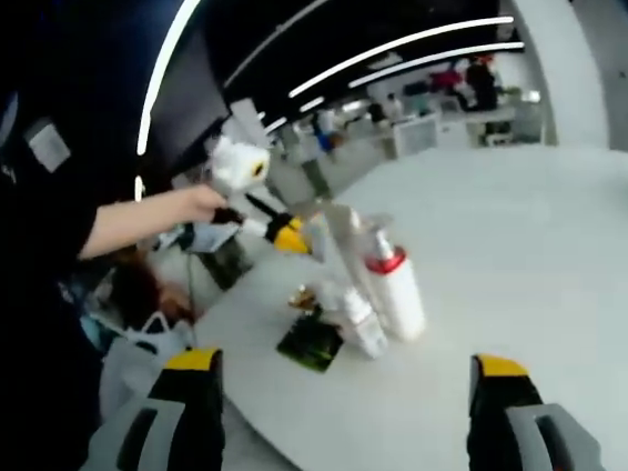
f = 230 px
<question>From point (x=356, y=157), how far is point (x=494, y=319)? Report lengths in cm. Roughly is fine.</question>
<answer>approximately 273cm</answer>
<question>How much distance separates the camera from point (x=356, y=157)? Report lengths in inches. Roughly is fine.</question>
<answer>approximately 107in</answer>
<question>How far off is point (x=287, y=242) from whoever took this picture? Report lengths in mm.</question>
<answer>approximately 325mm</answer>
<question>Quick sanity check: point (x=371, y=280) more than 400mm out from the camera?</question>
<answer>no</answer>
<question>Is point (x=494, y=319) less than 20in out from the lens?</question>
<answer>yes</answer>
